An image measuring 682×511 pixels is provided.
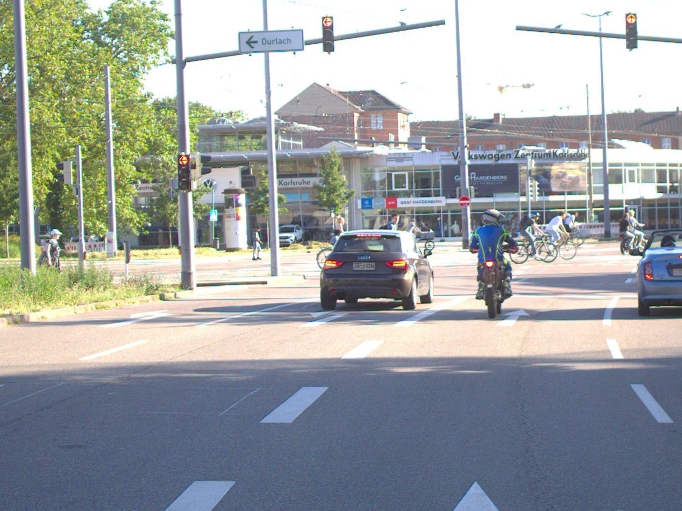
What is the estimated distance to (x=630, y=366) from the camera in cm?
1811

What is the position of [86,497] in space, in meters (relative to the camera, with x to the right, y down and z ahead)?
(-1.46, 1.38, 9.70)

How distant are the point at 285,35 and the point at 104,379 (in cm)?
2236

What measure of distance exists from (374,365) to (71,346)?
467 cm

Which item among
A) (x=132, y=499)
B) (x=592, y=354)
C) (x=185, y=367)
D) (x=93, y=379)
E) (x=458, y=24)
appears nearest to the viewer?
(x=132, y=499)

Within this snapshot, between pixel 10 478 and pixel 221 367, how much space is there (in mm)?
7929

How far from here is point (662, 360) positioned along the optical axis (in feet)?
61.3

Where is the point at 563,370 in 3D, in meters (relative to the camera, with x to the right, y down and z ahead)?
(2.34, 1.20, 17.63)

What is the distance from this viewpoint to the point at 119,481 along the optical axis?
406 inches

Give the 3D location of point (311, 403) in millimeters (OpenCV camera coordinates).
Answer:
(-253, 1271, 14548)

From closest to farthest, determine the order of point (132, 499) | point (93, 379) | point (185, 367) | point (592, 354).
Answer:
point (132, 499), point (93, 379), point (185, 367), point (592, 354)

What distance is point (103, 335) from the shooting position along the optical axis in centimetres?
2336

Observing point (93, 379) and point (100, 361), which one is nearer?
point (93, 379)

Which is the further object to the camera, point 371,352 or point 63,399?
point 371,352

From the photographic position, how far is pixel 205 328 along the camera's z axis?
2430cm

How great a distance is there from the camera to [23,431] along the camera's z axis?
12787 millimetres

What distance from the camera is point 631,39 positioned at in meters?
38.1

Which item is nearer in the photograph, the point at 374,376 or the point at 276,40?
the point at 374,376

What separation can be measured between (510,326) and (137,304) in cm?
923

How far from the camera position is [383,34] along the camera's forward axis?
126 ft

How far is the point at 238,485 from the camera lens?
33.0 ft

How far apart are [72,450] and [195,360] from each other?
284 inches

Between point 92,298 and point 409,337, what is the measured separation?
968cm
